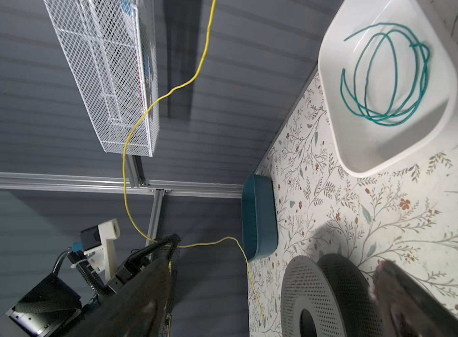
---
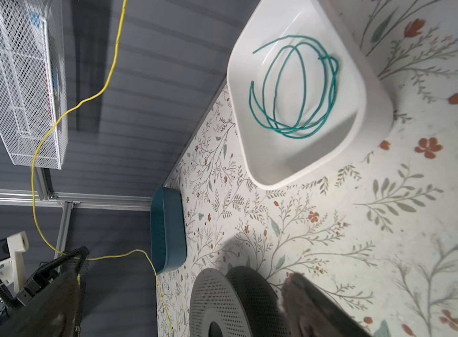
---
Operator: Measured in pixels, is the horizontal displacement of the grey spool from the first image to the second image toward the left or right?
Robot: Left.
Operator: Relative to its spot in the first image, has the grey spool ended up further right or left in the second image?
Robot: Left.
